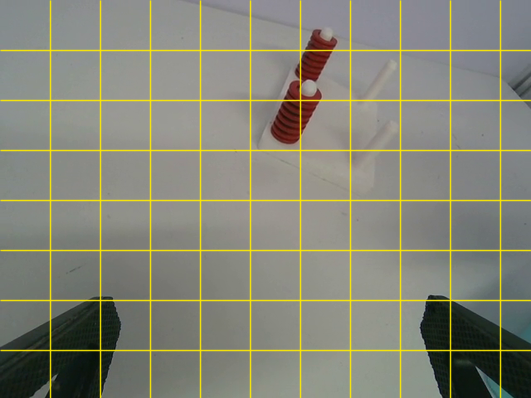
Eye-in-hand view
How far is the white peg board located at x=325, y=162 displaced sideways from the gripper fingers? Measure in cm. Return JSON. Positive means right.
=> {"right_cm": 5.8}
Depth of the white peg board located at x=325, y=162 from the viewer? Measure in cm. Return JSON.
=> {"result_cm": 31.3}
